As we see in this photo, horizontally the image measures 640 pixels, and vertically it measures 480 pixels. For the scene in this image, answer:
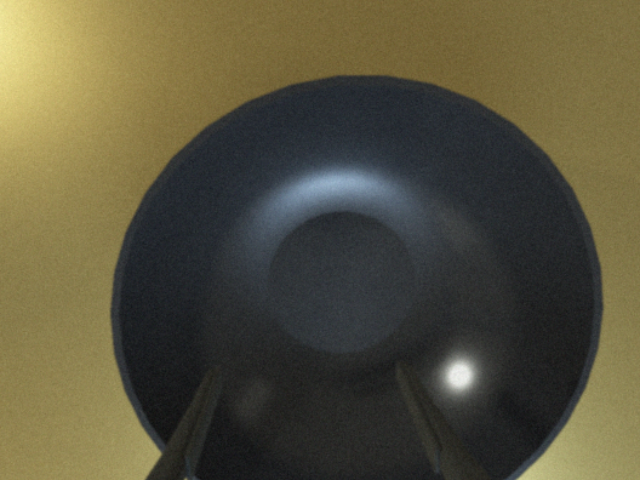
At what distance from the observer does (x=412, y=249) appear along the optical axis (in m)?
0.200

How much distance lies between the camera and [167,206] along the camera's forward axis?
0.151 metres

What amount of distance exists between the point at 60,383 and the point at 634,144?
0.287 metres

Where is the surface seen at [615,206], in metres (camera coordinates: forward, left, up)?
(0.205, -0.132, 0.015)

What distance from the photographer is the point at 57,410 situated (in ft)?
0.697

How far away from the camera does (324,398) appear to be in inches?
8.10

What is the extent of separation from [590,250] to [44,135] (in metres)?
0.217

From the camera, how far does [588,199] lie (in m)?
0.204

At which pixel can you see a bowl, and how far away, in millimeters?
(349, 285), 202 millimeters

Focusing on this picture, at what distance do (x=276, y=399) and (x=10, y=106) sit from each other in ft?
0.568

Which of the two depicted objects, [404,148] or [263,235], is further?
[263,235]

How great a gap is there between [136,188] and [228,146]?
6.5 cm

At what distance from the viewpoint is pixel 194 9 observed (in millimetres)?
177

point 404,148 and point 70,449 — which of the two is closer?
point 404,148

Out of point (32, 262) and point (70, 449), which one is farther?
point (70, 449)

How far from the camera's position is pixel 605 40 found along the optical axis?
0.189 meters

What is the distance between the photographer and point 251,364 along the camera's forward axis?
0.655 feet

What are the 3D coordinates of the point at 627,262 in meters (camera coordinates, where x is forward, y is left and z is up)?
(0.211, -0.141, -0.010)
